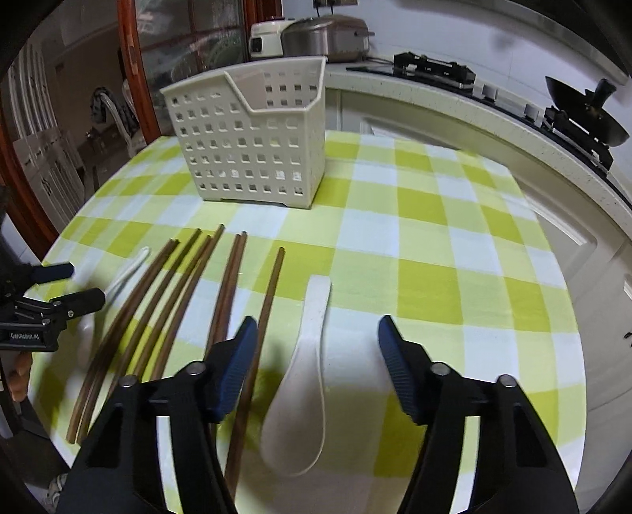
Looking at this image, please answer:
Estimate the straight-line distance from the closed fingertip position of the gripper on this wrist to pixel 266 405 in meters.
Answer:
0.065

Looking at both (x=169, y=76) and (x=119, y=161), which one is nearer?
(x=169, y=76)

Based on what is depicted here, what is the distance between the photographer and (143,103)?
28.21 inches

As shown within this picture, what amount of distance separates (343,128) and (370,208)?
41.4 centimetres

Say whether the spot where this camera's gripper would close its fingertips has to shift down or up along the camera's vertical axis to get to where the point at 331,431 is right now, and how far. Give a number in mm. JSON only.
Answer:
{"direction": "down", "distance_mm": 68}

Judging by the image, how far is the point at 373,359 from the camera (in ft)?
0.500

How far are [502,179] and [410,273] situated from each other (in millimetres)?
297

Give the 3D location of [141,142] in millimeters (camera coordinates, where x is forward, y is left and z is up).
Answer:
(1526, 1545, 1038)

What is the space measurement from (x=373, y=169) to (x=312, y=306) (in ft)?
0.711

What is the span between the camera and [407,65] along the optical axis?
479 millimetres

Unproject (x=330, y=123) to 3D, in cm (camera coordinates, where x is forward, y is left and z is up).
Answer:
(56.5, -3.3, 36.1)

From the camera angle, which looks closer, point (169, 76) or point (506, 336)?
point (506, 336)

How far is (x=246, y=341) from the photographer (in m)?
0.101

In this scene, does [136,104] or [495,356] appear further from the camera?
[136,104]

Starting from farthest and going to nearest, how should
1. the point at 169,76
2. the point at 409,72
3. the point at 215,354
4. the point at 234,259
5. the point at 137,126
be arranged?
the point at 137,126 → the point at 169,76 → the point at 409,72 → the point at 234,259 → the point at 215,354

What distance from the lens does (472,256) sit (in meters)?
0.206

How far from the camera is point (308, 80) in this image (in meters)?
0.203

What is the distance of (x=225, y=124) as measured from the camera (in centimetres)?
18.6

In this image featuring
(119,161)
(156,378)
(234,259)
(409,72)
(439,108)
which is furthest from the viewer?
(119,161)

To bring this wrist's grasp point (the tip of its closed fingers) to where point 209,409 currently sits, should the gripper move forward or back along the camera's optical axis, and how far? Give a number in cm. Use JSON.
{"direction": "back", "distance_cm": 6.9}

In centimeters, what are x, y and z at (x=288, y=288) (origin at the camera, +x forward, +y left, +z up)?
(19.2, 2.4, -2.1)

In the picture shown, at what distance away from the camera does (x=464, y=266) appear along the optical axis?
0.199 m

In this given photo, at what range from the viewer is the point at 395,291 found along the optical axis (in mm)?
186

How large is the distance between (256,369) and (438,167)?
0.350 m

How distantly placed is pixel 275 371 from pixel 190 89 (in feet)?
0.806

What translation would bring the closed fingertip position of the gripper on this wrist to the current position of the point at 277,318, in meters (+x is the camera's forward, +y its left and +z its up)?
(0.045, 0.031, -0.005)

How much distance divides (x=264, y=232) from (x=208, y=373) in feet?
0.570
